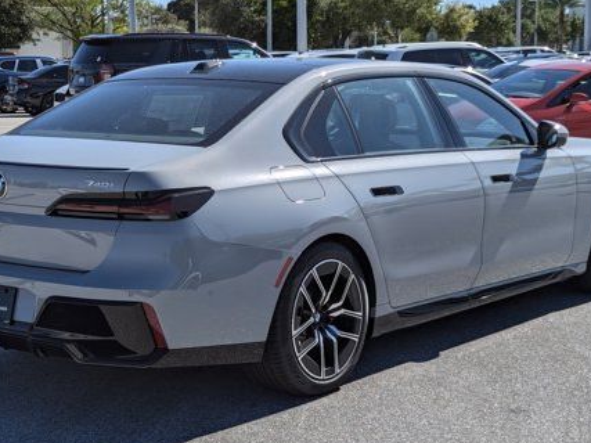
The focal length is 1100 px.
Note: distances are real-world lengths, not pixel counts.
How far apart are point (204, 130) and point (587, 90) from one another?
35.1 ft

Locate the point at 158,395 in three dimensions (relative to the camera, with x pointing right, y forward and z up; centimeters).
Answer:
(-61, 488, -78)

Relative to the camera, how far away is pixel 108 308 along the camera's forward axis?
4.17 m

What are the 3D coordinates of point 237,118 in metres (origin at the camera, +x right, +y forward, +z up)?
(-0.26, 4.82, 0.45)

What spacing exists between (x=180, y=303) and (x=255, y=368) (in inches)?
25.8

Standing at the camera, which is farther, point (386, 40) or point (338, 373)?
point (386, 40)

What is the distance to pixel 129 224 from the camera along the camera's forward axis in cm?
422

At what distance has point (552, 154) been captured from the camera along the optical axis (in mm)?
6415

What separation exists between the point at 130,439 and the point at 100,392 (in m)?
0.61

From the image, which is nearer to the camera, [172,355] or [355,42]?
[172,355]

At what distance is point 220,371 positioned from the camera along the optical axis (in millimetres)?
5229

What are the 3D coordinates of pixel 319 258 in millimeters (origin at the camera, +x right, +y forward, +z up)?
(102, 4762, -159)

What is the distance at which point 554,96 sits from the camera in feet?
47.0

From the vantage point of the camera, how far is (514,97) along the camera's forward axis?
48.0 ft

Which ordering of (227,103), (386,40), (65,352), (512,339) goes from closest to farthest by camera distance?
1. (65,352)
2. (227,103)
3. (512,339)
4. (386,40)

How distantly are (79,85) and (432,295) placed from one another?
49.2 feet

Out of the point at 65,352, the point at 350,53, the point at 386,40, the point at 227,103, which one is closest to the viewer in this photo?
the point at 65,352

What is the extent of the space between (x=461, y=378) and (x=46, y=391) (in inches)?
75.5

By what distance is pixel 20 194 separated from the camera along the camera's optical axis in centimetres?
439

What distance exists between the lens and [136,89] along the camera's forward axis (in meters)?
5.43

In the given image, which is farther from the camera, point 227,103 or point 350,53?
point 350,53

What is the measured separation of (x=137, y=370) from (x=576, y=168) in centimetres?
293

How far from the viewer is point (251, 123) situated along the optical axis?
479 centimetres
